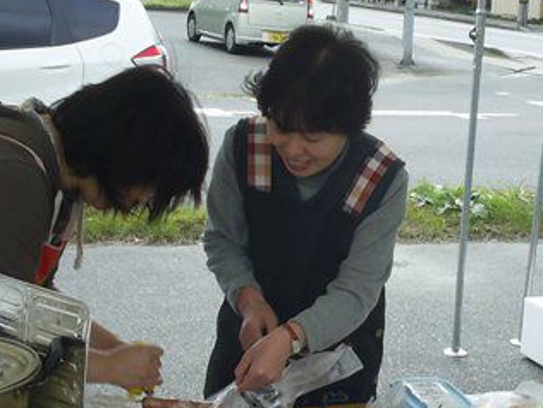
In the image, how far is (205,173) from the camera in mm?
2002

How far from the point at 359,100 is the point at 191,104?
349 mm

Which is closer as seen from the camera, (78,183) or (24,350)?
(24,350)

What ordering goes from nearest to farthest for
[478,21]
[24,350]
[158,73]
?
[24,350], [158,73], [478,21]

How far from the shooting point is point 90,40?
7358mm

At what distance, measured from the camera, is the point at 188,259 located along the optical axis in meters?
6.84

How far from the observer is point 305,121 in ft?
6.85

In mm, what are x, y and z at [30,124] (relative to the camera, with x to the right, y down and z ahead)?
(-435, -143, 1924)

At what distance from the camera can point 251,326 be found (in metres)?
2.25

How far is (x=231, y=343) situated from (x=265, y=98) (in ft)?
2.27

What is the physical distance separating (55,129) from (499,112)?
12.7m

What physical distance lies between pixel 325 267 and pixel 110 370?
59cm

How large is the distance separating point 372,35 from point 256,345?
23.5m

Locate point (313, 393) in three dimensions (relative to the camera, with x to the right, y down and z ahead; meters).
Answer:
(0.10, 0.43, 2.36)

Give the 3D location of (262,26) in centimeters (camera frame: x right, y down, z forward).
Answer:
(-15, -298, 1762)

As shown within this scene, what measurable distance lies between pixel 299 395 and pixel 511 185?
746 cm

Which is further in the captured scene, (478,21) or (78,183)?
(478,21)

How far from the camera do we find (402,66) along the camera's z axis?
18728mm

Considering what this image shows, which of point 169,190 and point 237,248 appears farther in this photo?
point 237,248

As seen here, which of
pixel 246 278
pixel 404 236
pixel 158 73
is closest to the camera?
pixel 158 73

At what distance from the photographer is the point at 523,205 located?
26.7 feet

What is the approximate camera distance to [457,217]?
25.6 feet

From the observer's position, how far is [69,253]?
21.6ft
